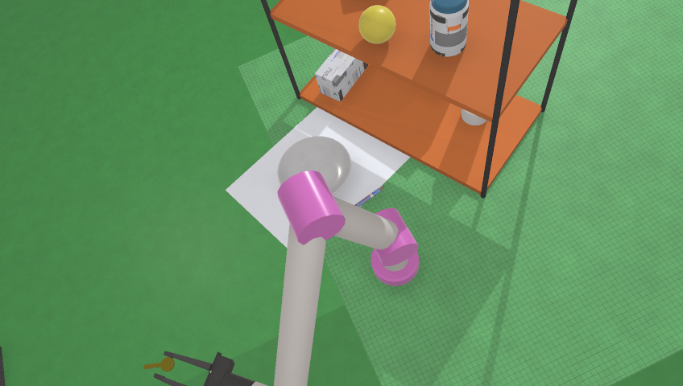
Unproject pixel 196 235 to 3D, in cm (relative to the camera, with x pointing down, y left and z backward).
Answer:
(17.5, 60.2, -222.9)

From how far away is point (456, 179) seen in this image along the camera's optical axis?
1140 millimetres

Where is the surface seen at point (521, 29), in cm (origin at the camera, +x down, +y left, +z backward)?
(-29.2, -32.1, -95.8)

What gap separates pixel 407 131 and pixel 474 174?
181 millimetres

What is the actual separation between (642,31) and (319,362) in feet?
4.639

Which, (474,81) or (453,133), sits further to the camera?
(453,133)

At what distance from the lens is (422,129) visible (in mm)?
1205

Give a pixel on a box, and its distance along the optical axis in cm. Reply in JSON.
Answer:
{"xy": [339, 74], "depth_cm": 122.3}

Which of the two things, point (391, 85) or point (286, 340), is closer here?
point (286, 340)

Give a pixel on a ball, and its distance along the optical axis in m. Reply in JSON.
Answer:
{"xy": [377, 24], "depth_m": 0.940}

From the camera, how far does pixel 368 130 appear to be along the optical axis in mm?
1227

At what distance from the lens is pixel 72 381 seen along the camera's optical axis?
2022 mm

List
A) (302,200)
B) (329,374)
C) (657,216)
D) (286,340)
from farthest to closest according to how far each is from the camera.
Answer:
(329,374) → (657,216) → (286,340) → (302,200)

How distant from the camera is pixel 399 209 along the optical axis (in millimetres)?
1138

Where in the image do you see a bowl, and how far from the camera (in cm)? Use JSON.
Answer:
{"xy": [317, 159], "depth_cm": 122.3}

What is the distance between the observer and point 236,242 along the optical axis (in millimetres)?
2184

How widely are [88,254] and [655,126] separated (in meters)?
2.103

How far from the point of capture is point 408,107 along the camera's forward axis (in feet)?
4.065

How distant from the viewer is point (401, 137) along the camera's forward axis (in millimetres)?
1204

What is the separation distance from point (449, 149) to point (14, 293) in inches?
78.28
